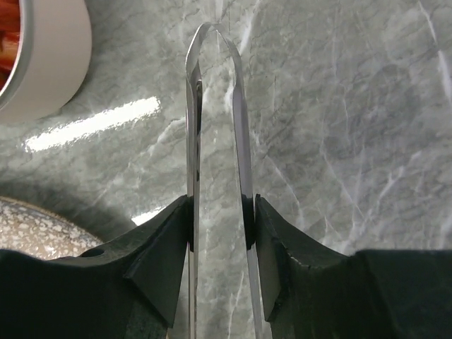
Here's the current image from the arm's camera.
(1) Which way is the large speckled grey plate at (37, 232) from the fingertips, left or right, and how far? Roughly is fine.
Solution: Left: 5 in.
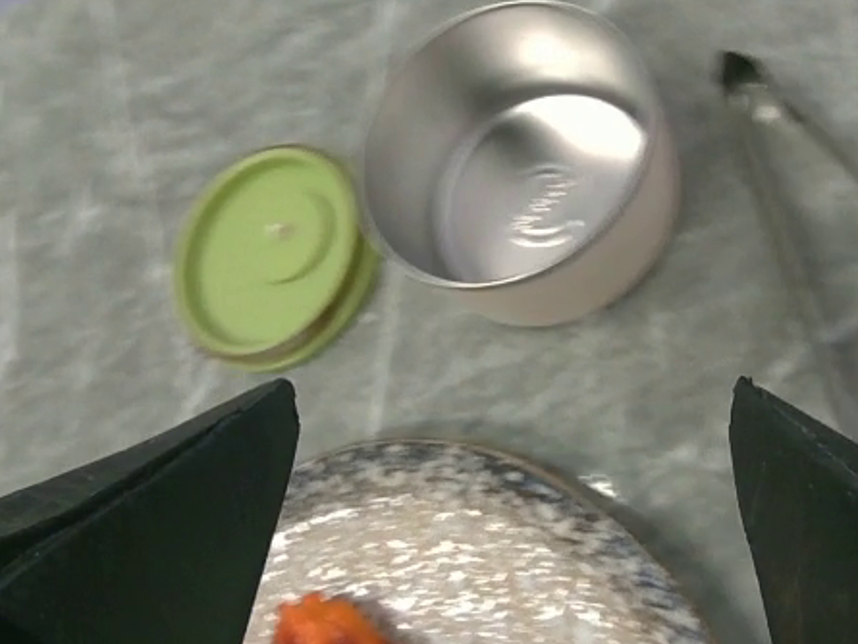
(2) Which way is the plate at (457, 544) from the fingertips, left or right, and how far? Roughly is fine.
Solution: Left: 1 in.
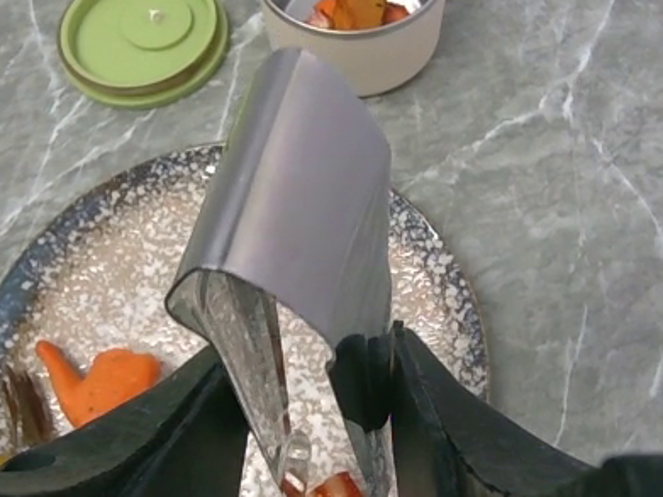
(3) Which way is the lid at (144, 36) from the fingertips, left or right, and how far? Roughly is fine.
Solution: Left: 5 in.
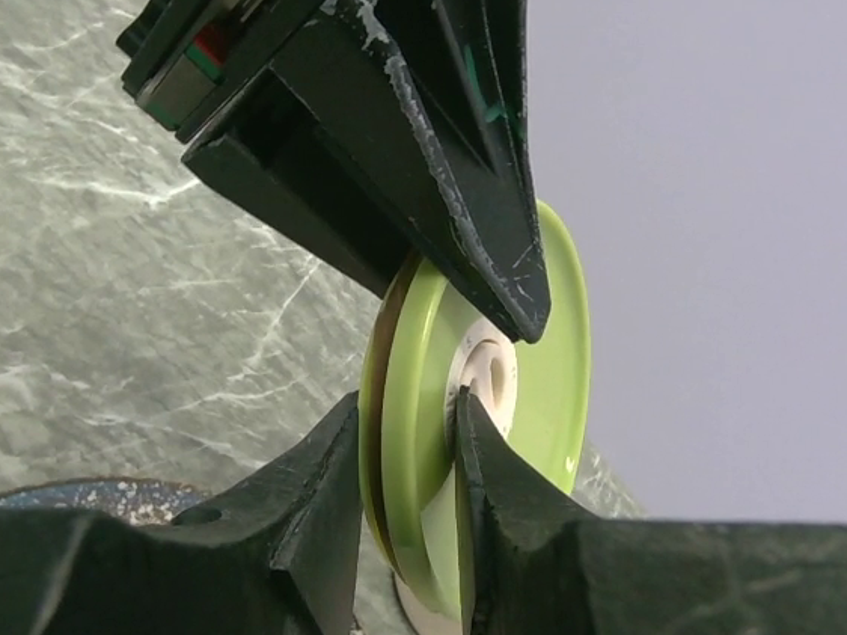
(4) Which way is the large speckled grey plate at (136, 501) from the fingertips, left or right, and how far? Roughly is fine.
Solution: Left: 5 in.
